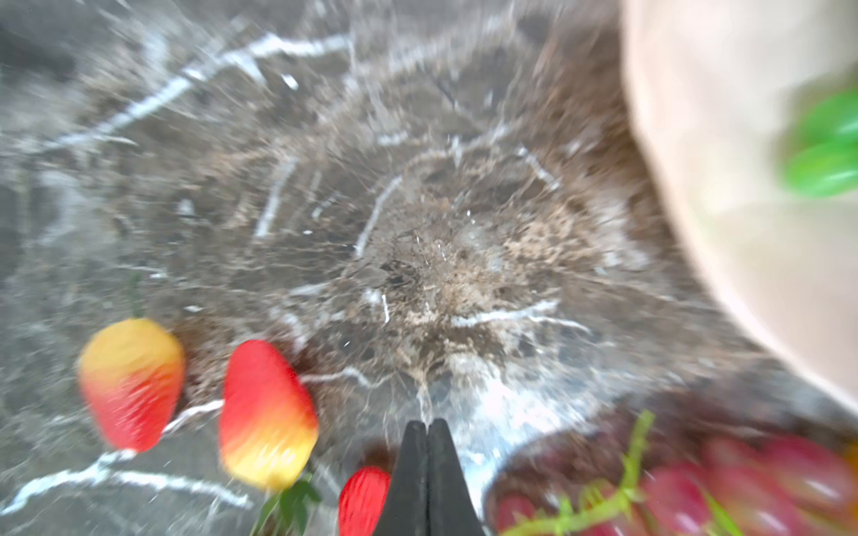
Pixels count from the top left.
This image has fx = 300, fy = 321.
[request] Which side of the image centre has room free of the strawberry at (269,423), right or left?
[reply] right
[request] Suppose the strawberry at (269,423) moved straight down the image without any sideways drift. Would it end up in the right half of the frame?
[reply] no
